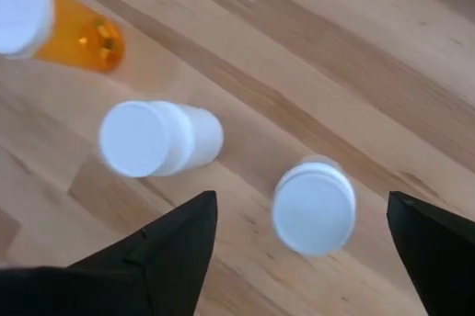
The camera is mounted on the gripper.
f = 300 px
### If you spun the picture half a turn, which of the white cap @ (315, 193) or the orange bottle @ (39, 26) would sit lower in the frame?
A. the white cap
B. the orange bottle
B

### If a hook dragged the white cap @ (315, 193) horizontally until it reached the nearer side edge of the picture, would it move left or right?
A. left
B. right
B

### Exchanging the white cap @ (315, 193) with the orange bottle @ (39, 26), does the orange bottle @ (39, 26) travel toward the image's right or left side?
A. left
B. right
B

